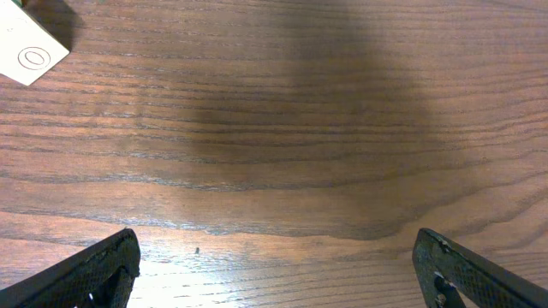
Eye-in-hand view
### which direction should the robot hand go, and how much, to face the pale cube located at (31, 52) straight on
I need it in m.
Depth aside, aligning with the pale cube located at (31, 52) needs a move of 0.13 m to the left and 0.06 m up.

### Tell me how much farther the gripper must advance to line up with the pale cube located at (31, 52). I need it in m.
Counting only the direction the gripper points, the pale cube located at (31, 52) is ahead of the jaw tips by 0.08 m.

